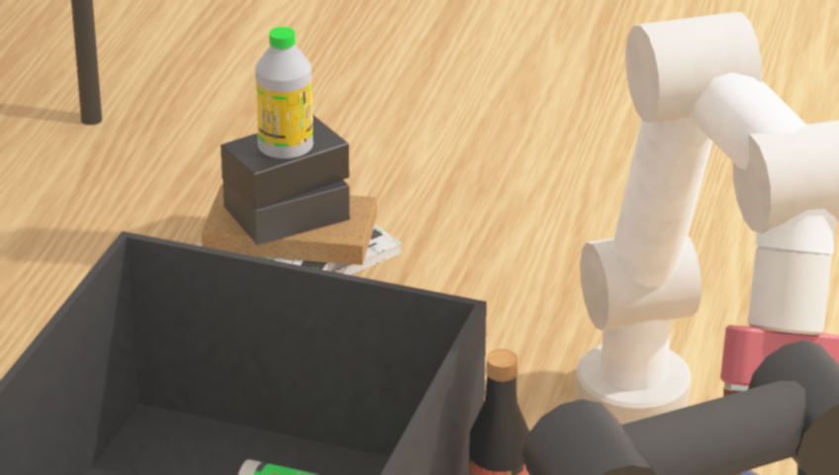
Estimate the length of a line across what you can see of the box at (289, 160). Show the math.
Real span ≈ 14.9 cm
Endpoints: (224, 181), (346, 142)
Span in pixels = sqrt((346 - 224)^2 + (181 - 142)^2) = 128 px
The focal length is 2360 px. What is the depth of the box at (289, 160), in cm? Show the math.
Distance from the camera = focal length * real span / span in pixels = 2360 * 14.9 / 128 = 274.7 cm
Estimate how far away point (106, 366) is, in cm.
247.7
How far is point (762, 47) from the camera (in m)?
3.282
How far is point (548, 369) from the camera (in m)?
2.646
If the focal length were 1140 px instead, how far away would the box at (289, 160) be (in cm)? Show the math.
Distance from the camera = focal length * real span / span in pixels = 1140 * 14.9 / 128 = 132.7 cm
